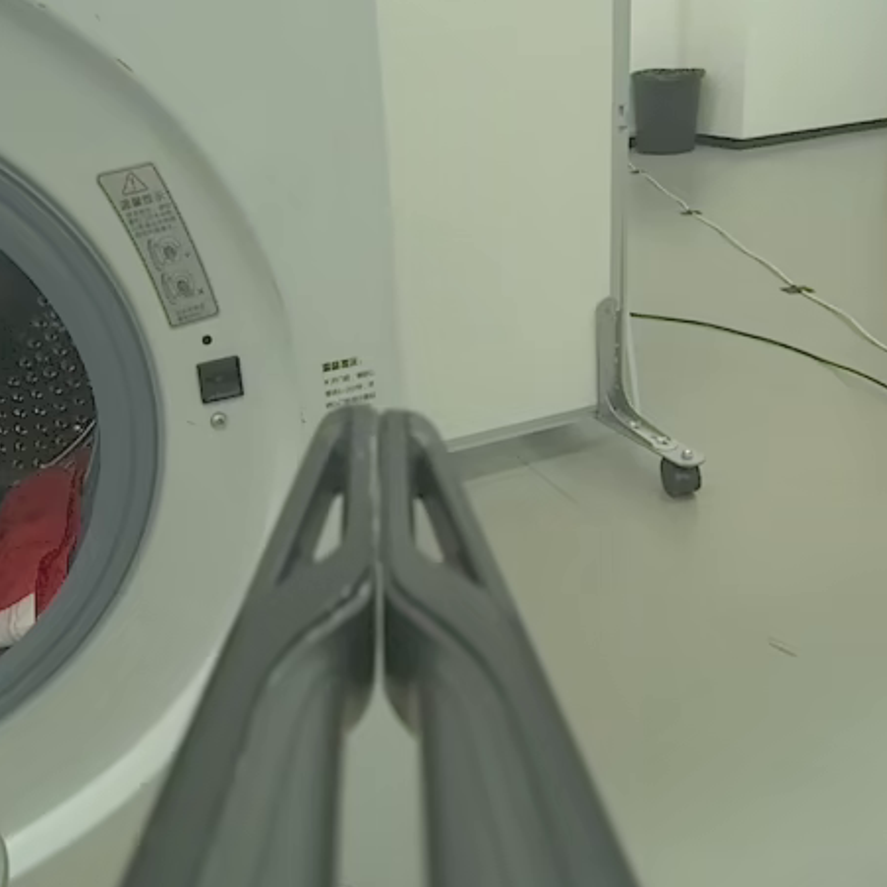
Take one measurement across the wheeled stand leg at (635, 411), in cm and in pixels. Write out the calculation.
True size ≈ 24.6 cm
Edge pixels: (596, 338), (682, 497)
Size in the image = sqrt((682 - 596)^2 + (497 - 338)^2) = 181 px
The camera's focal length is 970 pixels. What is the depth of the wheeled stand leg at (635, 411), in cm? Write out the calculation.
Distance from the camera = focal length * true size / size in the image = 970 * 24.6 / 181 = 131.8 cm
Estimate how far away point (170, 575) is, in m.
0.493
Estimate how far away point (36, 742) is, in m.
0.488
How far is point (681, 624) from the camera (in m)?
1.022
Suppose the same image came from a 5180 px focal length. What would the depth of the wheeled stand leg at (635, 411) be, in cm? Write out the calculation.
Distance from the camera = focal length * true size / size in the image = 5180 * 24.6 / 181 = 704.0 cm
